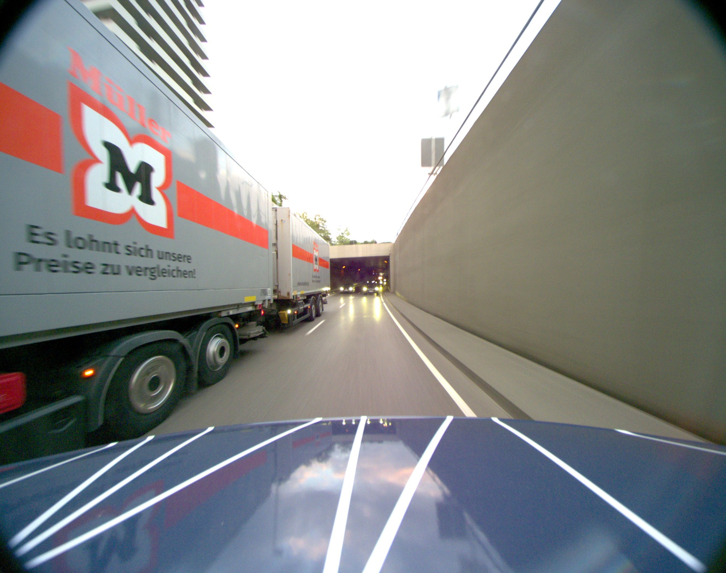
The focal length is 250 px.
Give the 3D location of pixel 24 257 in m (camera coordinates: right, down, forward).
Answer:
(-2.37, -0.22, 1.78)

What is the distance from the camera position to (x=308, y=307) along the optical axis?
33.6ft

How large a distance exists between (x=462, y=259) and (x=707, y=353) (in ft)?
17.0

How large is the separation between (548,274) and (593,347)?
1143 mm

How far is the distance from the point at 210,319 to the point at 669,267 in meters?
5.29

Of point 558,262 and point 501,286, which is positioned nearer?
point 558,262

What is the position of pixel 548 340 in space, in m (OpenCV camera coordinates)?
(2.57, 0.72, 3.55)

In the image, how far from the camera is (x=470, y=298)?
626 centimetres

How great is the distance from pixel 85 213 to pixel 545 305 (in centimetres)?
523

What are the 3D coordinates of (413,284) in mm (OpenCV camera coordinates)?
(2817, -305, 14576)

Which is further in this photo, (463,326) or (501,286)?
(463,326)

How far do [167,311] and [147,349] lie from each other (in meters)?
0.45

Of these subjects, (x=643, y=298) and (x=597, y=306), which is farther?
(x=597, y=306)

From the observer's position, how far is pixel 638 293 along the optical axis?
7.86 feet

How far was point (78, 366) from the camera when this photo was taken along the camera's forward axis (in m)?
2.33

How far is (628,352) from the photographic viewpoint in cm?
247

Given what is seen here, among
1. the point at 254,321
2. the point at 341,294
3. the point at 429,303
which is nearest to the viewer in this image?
the point at 254,321

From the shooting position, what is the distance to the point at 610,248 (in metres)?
2.68

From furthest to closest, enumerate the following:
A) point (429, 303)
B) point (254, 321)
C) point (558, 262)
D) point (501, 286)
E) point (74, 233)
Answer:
point (429, 303) → point (254, 321) → point (501, 286) → point (558, 262) → point (74, 233)

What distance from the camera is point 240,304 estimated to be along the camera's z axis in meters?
4.69

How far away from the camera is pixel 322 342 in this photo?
754 cm

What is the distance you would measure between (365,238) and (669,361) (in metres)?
31.0

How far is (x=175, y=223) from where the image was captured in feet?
10.3
